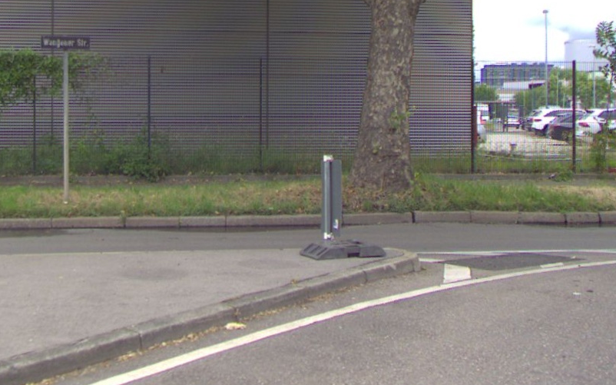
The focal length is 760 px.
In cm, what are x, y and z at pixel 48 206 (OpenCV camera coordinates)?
(-405, 25, 1157)

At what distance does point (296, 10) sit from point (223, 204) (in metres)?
9.00

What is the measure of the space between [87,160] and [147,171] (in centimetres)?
141

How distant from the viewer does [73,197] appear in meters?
12.2

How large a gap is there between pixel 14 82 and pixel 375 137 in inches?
302

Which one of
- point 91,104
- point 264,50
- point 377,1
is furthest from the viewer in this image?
point 264,50

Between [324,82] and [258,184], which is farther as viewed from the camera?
[324,82]

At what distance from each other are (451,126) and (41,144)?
1111 centimetres

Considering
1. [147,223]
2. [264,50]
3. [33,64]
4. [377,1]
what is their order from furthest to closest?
[264,50] > [33,64] > [377,1] > [147,223]

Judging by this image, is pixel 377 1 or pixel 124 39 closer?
pixel 377 1

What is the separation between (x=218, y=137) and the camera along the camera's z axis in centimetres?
1960

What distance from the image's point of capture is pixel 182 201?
12.3 meters

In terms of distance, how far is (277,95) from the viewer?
2001 centimetres

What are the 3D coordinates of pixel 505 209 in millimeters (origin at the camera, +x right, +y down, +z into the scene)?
(3246, 225, 13973)

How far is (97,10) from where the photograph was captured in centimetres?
1837

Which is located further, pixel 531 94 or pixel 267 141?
pixel 267 141

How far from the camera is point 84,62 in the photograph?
15.6 meters

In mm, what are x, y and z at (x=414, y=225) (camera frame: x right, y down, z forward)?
(1554, 462, 12331)

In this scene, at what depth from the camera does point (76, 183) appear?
1363cm

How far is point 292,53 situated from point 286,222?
861 cm

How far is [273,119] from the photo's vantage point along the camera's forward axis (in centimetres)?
2003

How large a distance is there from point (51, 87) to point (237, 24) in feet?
19.1

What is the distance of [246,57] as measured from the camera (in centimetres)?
1965
